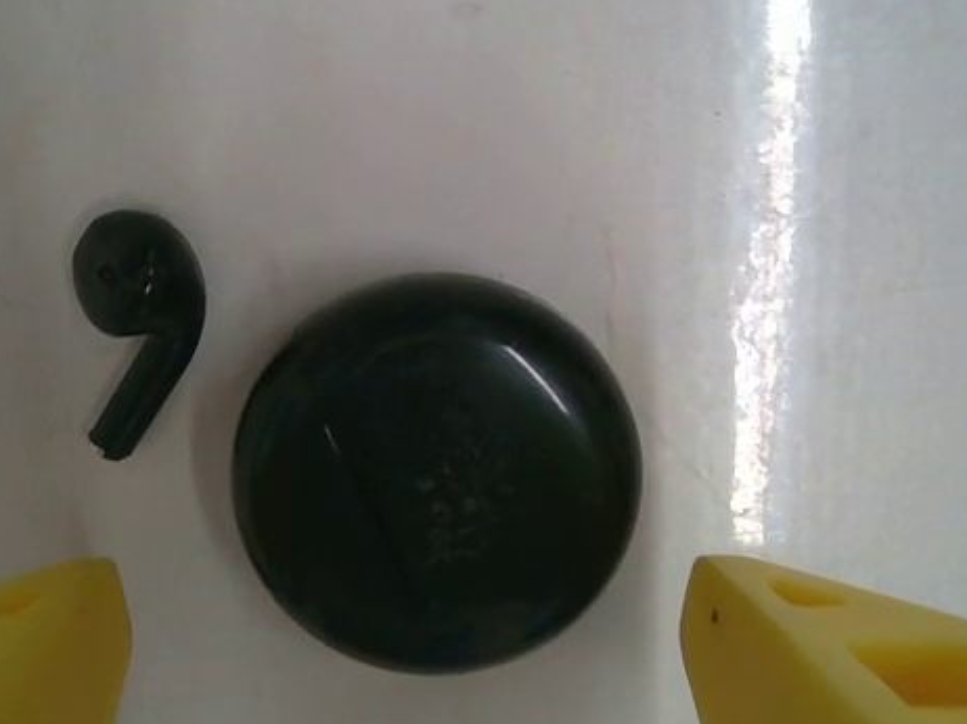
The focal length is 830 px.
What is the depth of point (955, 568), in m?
0.12
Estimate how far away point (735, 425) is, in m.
0.11
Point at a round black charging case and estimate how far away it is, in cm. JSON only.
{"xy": [434, 467], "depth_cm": 9.4}
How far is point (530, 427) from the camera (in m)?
0.09
